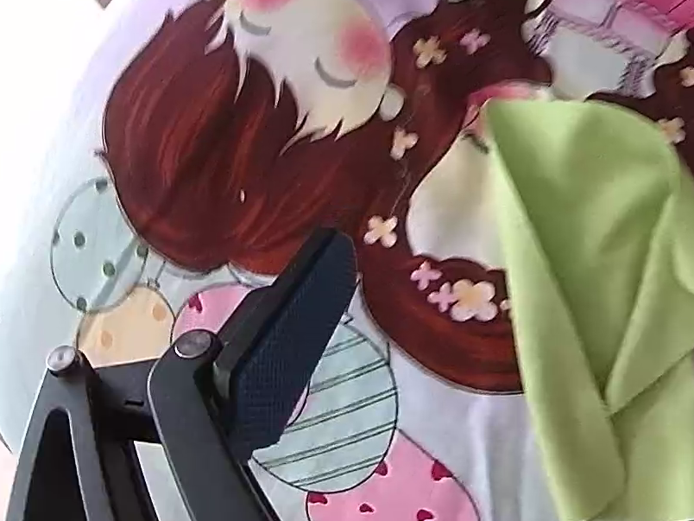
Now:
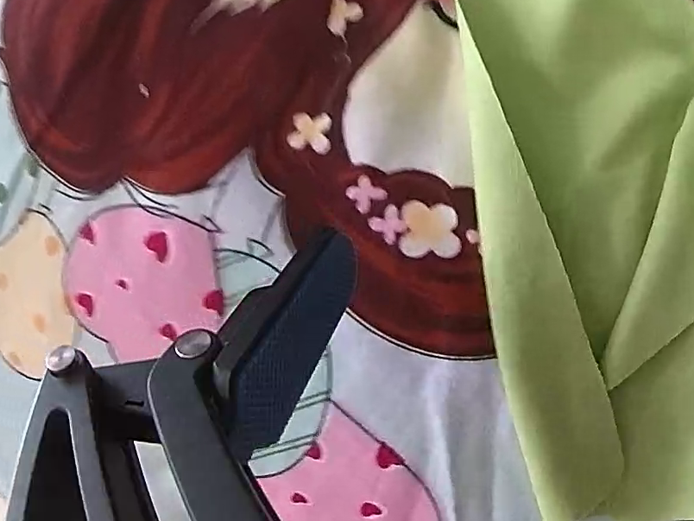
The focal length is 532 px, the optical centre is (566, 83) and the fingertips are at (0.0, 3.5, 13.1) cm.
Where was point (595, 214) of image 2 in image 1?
[595, 286]
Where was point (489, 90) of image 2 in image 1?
[514, 198]
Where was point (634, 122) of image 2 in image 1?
[622, 218]
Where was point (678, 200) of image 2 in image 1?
[658, 273]
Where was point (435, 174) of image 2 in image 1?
[476, 261]
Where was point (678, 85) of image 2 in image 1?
[654, 190]
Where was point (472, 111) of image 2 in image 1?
[501, 213]
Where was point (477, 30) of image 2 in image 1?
[505, 156]
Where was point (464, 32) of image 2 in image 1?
[495, 155]
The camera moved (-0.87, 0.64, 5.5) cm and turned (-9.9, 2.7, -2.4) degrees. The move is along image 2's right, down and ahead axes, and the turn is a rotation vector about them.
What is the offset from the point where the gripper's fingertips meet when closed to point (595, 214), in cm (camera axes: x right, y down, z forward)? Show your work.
Match in image 1: (595, 286)
Lens distortion: small
Without the rotation = (595, 286) rotated by (9.9, -2.7, 2.4) degrees = (563, 187)
Parallax in x = 563 − 595 = -32 px
Pixels from centre = 563 − 566 = -3 px
Depth = (focal length × move right − pixels from centre × move ahead) ÷ parallax = (532 × (-0.87) − (-3) × 5.5) ÷ (-32) = (-462.84 − (-16.5)) ÷ (-32) = -446.34 ÷ (-32) = 13.9 cm
Right of the camera = (x − centre x) × depth ÷ focal length = (595 − 566) × 13.9 ÷ 532 = 0.8 cm
Down from the camera = (y − centre y) × depth ÷ focal length = (214 − 83) × 13.9 ÷ 532 = 3.4 cm
From the fingertips = (right, down, depth) − fingertips = (0.8, 3.4, 13.9) − (0.0, 3.5, 13.1) = (0.8, -0.1, 0.8) cm
If I closed now, would that point be between the fingertips? maybe
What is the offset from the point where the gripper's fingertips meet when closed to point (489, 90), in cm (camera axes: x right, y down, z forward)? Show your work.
Match in image 1: (514, 198)
Lens distortion: too large to triangulate
Estimated depth ≈ 13.9 cm
Right of the camera = (x − centre x) × depth ÷ focal length = (489 − 566) × 13.9 ÷ 532 = -2.0 cm
Down from the camera = (y − centre y) × depth ÷ focal length = (90 − 83) × 13.9 ÷ 532 = 0.2 cm
From the fingertips = (right, down, depth) − fingertips = (-2.0, 0.2, 13.9) − (0.0, 3.5, 13.1) = (-2.0, -3.3, 0.8) cm
If I closed now, would that point be between the fingertips? no
